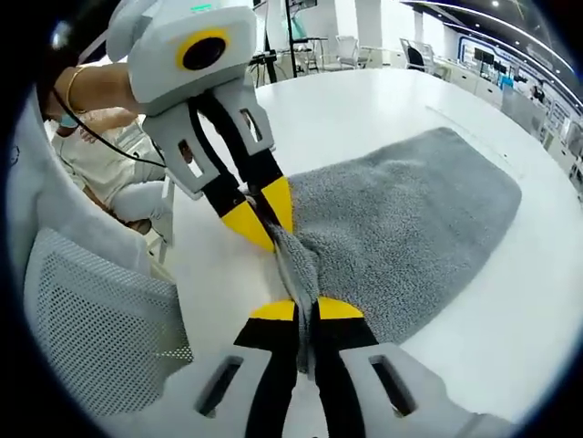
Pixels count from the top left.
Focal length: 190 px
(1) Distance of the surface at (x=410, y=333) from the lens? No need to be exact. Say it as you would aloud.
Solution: ten centimetres
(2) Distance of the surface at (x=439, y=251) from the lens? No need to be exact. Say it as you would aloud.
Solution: thirteen centimetres
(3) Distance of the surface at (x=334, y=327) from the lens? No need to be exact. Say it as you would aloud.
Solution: seven centimetres
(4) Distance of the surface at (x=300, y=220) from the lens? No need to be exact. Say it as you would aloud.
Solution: sixteen centimetres
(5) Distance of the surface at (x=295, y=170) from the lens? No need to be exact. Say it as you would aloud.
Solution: twenty-three centimetres
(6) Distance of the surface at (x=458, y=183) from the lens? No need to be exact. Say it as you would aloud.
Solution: sixteen centimetres
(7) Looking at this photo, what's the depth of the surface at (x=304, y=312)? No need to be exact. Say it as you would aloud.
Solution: ten centimetres
